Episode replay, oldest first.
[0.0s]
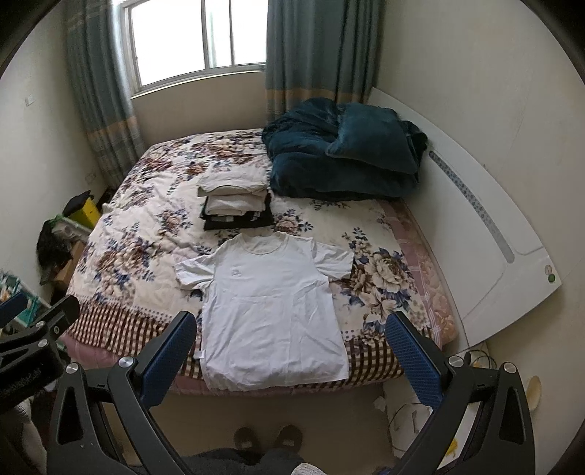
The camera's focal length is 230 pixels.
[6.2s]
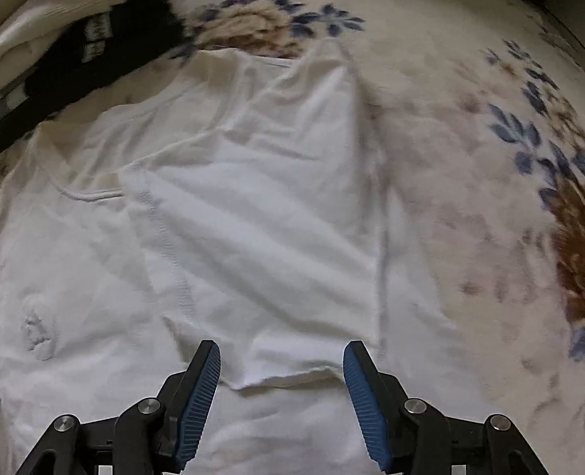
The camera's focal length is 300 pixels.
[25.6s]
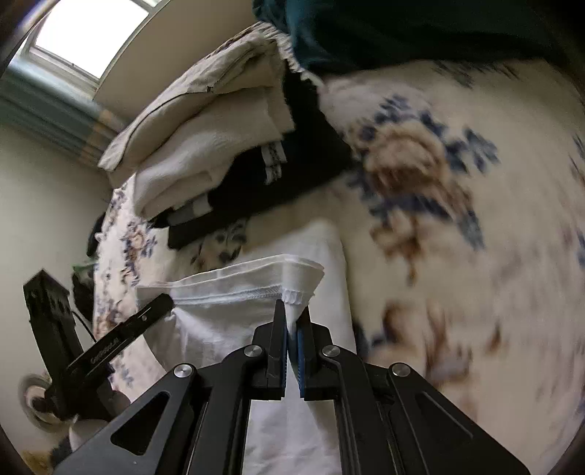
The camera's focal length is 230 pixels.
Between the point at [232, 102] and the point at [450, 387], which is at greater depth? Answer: The point at [232, 102] lies farther out.
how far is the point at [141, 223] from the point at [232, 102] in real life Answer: It comes to 439 millimeters.
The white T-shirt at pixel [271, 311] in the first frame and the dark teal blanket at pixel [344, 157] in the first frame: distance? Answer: About 721 millimeters, straight-line.
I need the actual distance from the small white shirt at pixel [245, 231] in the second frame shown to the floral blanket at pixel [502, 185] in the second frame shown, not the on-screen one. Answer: Roughly 195 millimeters in a straight line.
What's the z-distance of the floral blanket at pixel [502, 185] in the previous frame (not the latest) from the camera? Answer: 186 millimeters or so.
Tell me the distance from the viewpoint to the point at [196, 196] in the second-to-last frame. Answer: 196 millimeters, roughly.
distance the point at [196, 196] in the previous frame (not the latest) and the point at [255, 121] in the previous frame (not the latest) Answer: Roughly 71 millimeters in a straight line.
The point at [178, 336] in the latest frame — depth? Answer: Roughly 190 millimeters.
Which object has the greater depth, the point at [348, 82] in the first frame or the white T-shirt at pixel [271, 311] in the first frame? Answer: It's the point at [348, 82] in the first frame.
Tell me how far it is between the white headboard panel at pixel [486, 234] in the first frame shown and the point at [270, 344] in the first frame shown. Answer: About 916 millimeters apart.
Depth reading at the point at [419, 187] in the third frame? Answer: Depth: 201 millimeters.
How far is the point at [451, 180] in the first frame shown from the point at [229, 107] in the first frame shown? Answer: Around 1778 millimeters, point to point.
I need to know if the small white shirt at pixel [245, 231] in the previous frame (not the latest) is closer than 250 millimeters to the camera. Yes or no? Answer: yes
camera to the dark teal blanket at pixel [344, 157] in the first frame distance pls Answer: The camera is 937 millimeters from the dark teal blanket at pixel [344, 157] in the first frame.
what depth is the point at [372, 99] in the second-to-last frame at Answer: About 209 millimeters from the camera.
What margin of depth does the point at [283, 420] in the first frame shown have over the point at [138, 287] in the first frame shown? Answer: The point at [283, 420] in the first frame shown is 277 millimeters farther back.
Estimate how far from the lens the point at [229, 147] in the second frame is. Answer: Roughly 207 millimeters.
